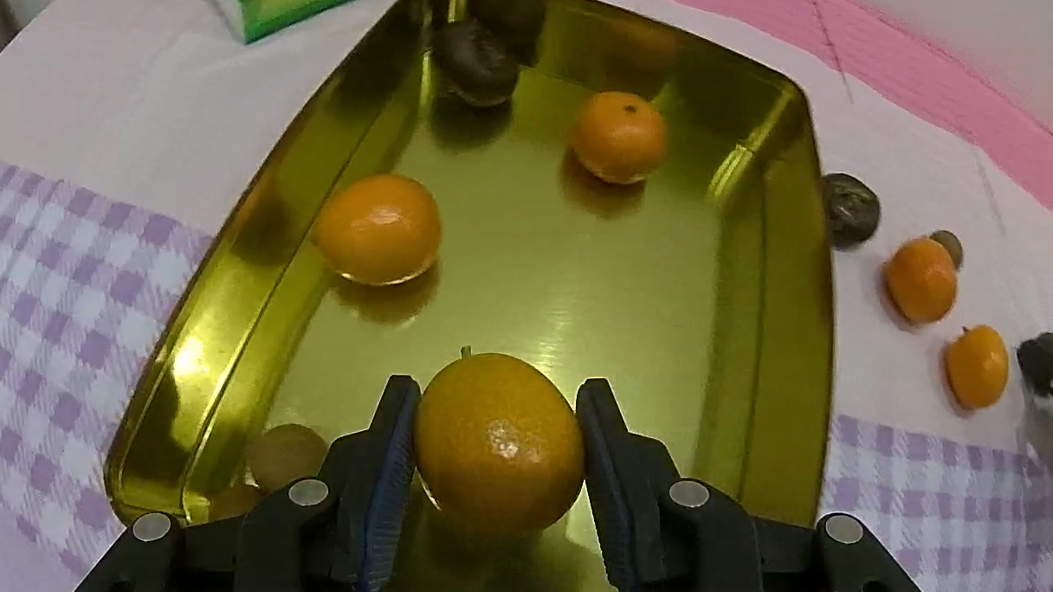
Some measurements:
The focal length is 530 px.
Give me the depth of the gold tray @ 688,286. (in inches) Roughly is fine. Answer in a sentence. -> The gold tray @ 688,286 appears at a camera distance of 8 in.
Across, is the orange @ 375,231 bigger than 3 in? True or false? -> false
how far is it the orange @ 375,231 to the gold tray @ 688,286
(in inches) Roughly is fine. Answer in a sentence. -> The vector from the orange @ 375,231 to the gold tray @ 688,286 has a length of 5 in.
